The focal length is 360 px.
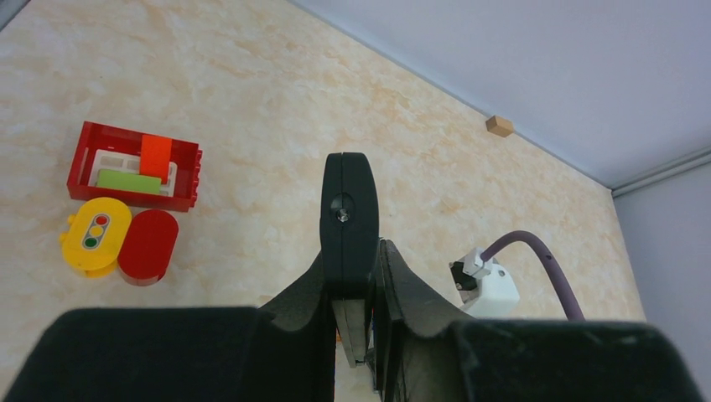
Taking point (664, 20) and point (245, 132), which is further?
point (664, 20)

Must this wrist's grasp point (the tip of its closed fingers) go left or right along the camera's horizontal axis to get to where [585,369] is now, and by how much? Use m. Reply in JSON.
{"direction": "right", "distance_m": 0.020}

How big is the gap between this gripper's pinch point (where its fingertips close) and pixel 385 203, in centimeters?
35.9

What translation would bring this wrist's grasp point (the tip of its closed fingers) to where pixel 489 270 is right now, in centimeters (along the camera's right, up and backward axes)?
(10.7, -3.8, -15.2)

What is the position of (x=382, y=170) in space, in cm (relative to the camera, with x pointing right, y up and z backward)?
(3.1, 4.5, -53.0)

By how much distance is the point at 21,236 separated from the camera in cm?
29.3

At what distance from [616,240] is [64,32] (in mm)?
1031

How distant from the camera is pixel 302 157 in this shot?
46.6 cm

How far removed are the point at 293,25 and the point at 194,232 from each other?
36.4 cm

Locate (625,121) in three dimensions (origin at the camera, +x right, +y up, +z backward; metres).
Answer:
(0.553, 0.166, -0.749)

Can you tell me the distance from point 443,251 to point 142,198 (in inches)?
15.18

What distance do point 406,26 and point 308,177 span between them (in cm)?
34.4

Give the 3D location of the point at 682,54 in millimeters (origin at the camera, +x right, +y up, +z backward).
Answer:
(546, 249, -609)

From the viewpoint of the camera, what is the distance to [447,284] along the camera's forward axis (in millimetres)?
507

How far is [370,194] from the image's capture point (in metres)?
0.09

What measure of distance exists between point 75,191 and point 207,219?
0.370 feet

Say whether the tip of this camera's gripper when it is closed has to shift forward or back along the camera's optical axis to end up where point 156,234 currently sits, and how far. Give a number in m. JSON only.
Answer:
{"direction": "forward", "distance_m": 0.165}

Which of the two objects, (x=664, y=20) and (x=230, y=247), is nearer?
(x=230, y=247)

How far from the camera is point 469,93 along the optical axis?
721mm

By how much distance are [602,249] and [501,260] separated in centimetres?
34.0

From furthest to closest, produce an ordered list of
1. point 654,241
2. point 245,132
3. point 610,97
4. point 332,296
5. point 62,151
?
point 654,241 → point 610,97 → point 245,132 → point 62,151 → point 332,296

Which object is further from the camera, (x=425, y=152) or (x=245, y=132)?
(x=425, y=152)

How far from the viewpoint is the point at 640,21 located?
567 millimetres

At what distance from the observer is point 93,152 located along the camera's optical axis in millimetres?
337

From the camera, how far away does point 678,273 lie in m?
0.78

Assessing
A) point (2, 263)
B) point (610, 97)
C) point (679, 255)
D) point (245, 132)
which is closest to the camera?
point (2, 263)

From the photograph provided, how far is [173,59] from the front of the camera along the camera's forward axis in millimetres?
428
